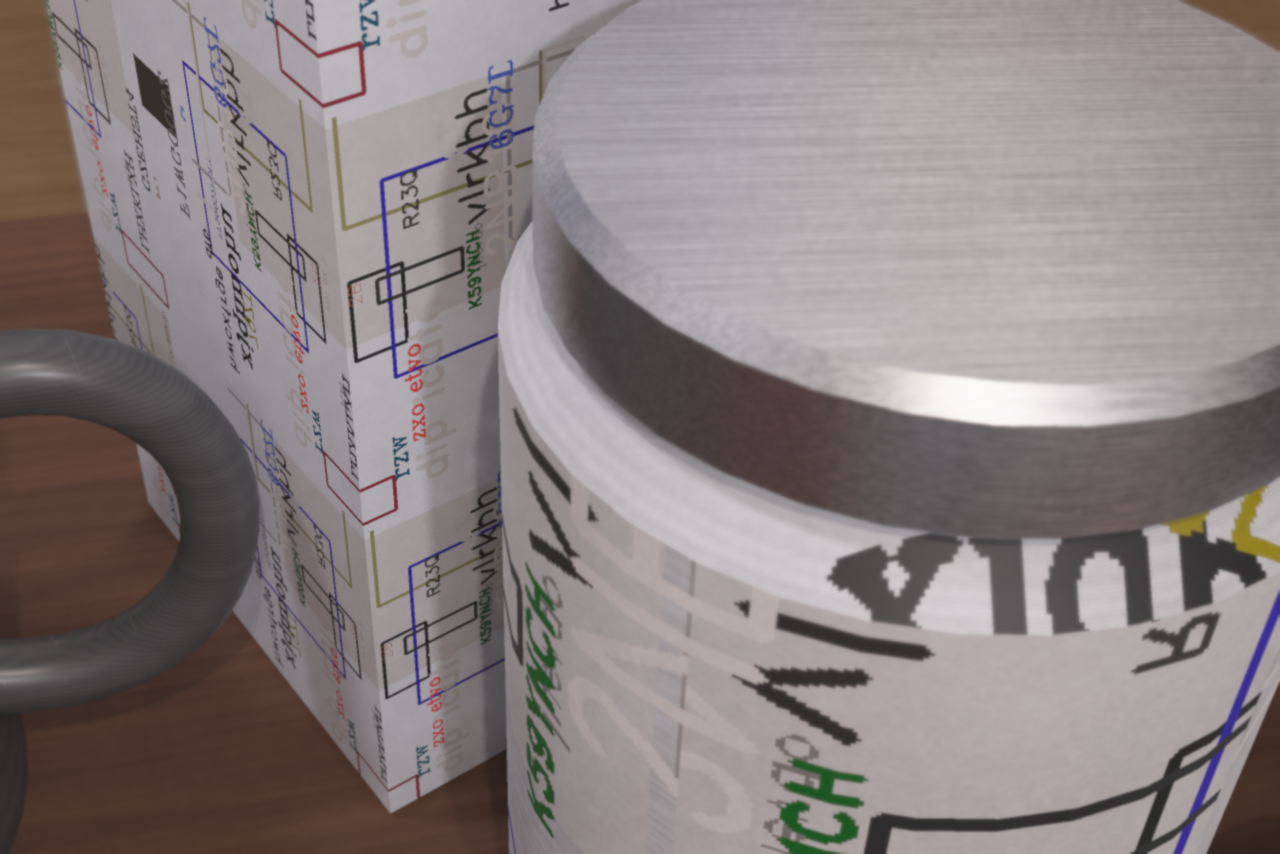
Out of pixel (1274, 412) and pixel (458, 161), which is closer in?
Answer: Pixel (1274, 412)
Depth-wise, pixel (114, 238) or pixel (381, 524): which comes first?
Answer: Pixel (381, 524)
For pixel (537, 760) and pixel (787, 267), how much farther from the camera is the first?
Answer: Around 1.7 inches
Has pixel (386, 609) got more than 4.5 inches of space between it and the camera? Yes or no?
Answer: Yes
